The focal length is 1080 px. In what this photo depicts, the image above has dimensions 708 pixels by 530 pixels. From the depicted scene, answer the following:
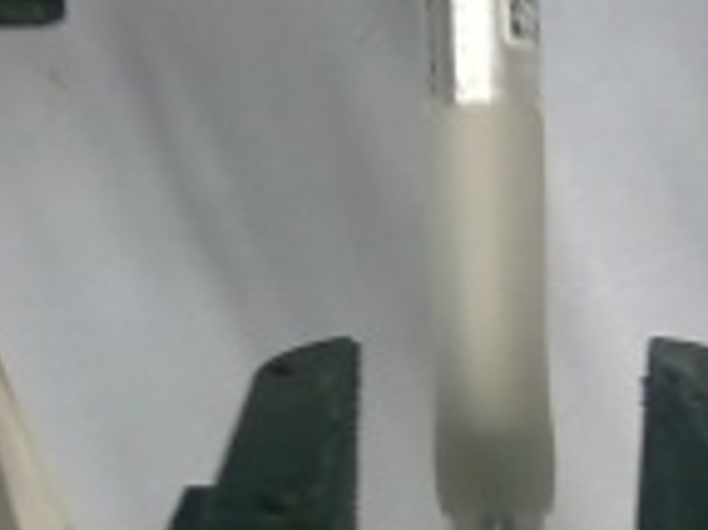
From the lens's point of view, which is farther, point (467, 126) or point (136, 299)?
point (136, 299)

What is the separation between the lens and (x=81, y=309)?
0.22 metres

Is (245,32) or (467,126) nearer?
(467,126)

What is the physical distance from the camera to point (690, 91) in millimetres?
182

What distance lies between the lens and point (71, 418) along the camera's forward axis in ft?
0.73

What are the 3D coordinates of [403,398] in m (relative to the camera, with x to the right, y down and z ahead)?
(0.009, 0.025, 0.197)

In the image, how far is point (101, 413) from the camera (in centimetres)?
22.0

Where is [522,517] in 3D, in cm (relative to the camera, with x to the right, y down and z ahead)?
(1.6, 2.4, 9.8)

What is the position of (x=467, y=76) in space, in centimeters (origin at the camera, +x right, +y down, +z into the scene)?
(1.1, -1.7, 10.1)

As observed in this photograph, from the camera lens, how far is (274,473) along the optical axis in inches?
3.11

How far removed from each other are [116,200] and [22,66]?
36mm

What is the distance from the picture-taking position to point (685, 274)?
0.18 meters

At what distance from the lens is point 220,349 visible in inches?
8.33

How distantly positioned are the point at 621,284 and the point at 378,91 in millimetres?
57

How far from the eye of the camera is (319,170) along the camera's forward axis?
20.6 centimetres

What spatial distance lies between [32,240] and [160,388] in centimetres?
4.3

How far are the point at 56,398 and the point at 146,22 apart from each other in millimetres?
78

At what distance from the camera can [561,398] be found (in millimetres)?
187

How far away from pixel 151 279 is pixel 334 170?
44 millimetres
